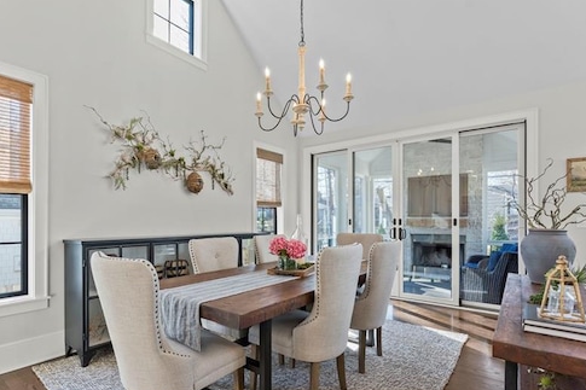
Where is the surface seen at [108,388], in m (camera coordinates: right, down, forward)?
(-1.25, 1.31, 2.10)

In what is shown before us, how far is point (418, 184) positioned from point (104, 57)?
158 inches

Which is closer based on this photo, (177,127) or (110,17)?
(110,17)

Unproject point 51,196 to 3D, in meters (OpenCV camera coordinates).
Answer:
(-2.01, 0.01, 2.65)

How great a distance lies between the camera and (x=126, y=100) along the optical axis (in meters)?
3.27

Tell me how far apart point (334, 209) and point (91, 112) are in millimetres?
3814

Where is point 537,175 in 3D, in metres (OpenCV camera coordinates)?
(2.65, -0.20, 3.96)

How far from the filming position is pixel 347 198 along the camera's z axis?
5.41 metres

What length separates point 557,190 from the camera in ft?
12.3

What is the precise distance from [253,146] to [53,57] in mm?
2587

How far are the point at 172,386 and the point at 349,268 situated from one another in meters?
1.09

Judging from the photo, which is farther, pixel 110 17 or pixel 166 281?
pixel 110 17

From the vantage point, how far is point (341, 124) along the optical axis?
5327 millimetres

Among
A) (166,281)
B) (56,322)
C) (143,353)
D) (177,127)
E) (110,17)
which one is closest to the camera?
(143,353)

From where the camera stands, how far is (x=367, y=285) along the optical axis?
8.08 feet

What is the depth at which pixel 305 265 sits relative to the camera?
8.63ft

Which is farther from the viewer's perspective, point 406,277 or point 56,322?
point 406,277

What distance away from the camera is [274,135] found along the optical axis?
210 inches

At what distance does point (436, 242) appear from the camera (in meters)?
4.64

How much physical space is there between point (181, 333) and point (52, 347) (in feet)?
5.78

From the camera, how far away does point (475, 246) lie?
14.5ft

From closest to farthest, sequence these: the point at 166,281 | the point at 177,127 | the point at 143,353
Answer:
the point at 143,353 < the point at 166,281 < the point at 177,127

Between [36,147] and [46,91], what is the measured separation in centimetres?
48
